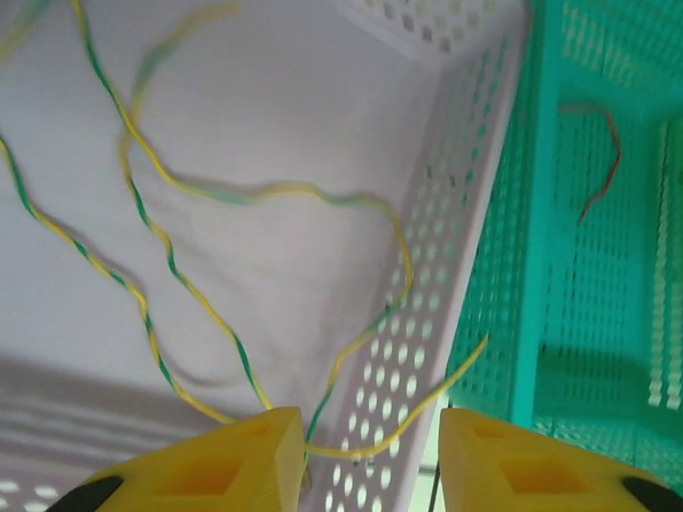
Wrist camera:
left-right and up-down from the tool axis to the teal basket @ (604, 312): right: 0.199 m, down: 0.133 m
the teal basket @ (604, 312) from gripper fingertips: 0.349 m
